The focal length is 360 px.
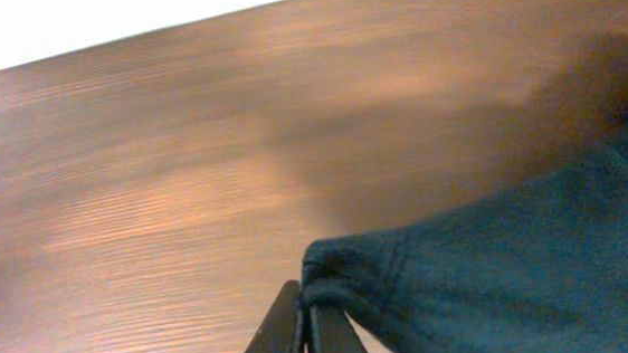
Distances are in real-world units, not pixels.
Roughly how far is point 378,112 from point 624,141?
0.147 metres

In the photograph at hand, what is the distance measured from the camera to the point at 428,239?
8.70 inches

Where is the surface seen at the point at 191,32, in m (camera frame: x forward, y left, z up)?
(0.259, 0.090, 0.105)

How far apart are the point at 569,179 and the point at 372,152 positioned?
0.386ft

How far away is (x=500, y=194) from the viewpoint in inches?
8.75

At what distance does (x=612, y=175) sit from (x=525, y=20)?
111 mm

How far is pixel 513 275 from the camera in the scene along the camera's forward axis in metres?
0.214

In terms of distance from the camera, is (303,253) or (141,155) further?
(141,155)

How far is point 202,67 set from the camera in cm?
25.4

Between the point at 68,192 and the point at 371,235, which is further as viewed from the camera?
the point at 68,192

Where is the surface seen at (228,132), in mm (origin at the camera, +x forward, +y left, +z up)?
(245, 58, 30)

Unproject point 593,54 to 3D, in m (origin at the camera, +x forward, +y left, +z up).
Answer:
(0.232, -0.179, 0.078)

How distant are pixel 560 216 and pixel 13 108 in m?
0.381

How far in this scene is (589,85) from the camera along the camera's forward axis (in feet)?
0.751

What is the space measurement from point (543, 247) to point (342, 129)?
0.139 meters

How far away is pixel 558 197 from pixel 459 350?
108 mm

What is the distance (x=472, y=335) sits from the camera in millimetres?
213

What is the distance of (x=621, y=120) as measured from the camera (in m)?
0.224

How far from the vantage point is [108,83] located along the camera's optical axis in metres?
0.259

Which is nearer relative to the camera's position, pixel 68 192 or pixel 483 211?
pixel 483 211

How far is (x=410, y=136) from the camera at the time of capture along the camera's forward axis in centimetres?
23.3
